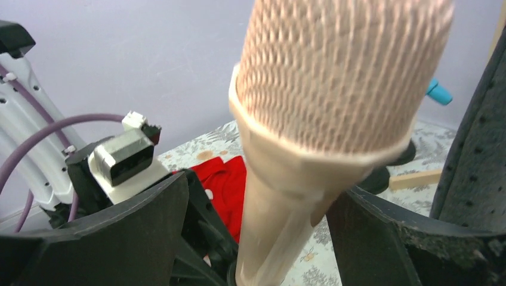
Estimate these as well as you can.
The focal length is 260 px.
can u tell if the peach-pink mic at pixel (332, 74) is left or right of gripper Right
